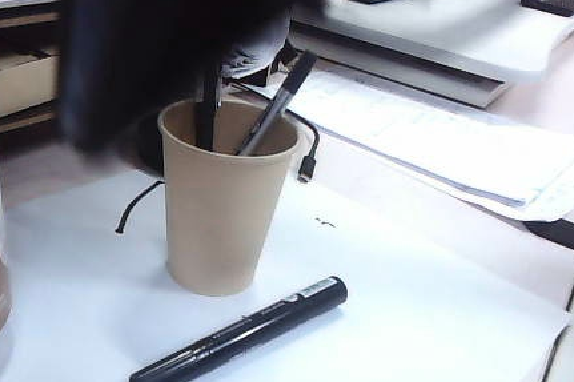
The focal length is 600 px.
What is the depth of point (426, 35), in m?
0.703
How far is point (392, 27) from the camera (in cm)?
71.5
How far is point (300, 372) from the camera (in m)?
0.307
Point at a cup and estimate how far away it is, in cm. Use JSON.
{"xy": [221, 208], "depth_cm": 30.0}
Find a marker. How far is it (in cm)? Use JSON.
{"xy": [240, 340], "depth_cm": 30.2}
